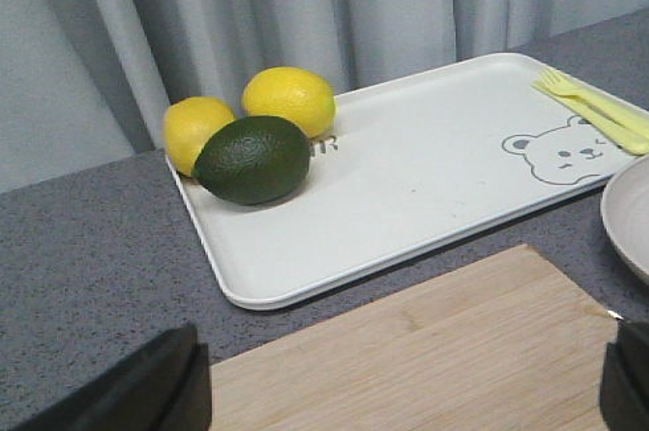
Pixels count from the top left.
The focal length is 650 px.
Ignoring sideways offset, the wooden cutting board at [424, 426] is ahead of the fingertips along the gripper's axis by 6.2 inches.
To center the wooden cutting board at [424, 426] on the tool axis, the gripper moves 0.5 inches to the right and 5.1 inches down.
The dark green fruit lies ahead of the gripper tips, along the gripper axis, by 14.2 inches.
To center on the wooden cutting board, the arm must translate right.
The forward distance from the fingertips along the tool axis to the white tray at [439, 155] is 17.3 inches.
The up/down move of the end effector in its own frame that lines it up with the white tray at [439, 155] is 2.8 inches down.
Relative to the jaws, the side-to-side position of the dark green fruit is 4.1 inches to the left.
